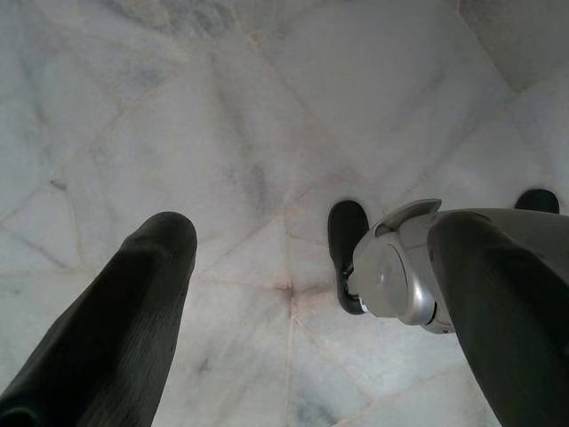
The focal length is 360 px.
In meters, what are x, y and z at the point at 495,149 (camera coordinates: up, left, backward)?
(0.104, -0.338, -0.586)

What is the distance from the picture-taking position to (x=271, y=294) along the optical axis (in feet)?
2.025

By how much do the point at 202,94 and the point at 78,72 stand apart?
0.704ft

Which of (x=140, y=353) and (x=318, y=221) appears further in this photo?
(x=318, y=221)

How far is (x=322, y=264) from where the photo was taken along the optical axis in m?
0.611

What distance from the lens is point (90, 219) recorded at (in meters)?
0.625

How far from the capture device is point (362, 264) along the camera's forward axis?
35.2cm

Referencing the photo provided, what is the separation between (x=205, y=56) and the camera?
0.595m

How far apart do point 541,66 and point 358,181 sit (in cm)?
34.6

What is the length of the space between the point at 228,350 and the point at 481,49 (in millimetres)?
654

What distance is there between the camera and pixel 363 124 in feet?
1.942

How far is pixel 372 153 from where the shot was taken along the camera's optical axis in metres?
0.595

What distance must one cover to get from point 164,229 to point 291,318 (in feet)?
1.837

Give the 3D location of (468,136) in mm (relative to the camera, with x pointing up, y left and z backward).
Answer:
(124, -295, -587)

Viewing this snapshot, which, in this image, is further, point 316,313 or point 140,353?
point 316,313

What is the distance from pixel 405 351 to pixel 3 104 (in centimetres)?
80.8

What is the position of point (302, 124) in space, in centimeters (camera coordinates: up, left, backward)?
(14.5, -2.5, -59.6)

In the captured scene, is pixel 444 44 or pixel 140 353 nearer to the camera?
pixel 140 353

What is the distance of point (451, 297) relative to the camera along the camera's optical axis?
9.1cm

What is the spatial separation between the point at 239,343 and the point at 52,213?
1.297 ft

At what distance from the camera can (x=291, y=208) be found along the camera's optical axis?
1.994ft
